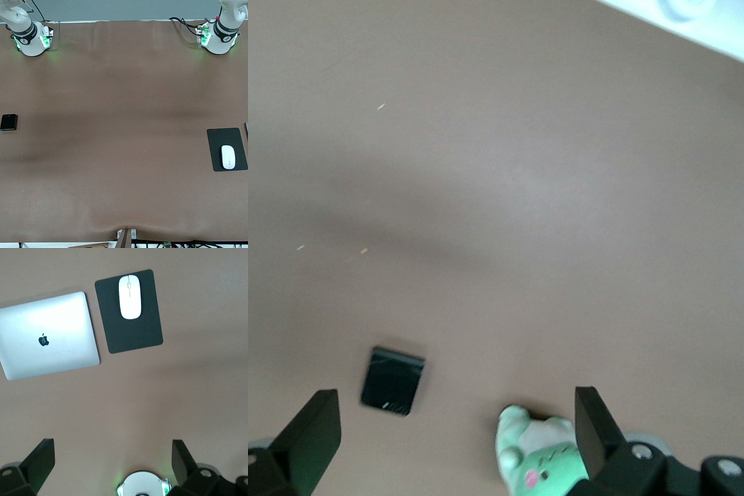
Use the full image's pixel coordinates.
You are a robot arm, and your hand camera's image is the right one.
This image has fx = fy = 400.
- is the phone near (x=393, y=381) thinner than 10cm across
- yes
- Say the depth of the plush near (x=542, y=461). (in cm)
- 42.9cm.
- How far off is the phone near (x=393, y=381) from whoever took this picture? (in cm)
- The depth is 54.4cm.
